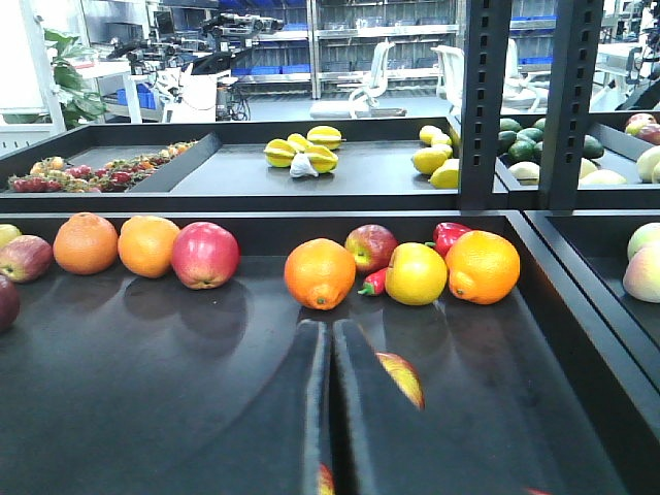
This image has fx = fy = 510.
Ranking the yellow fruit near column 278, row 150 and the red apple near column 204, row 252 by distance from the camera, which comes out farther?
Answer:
the yellow fruit
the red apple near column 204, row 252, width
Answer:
93 mm
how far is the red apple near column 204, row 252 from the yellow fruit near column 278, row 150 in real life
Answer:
664 mm
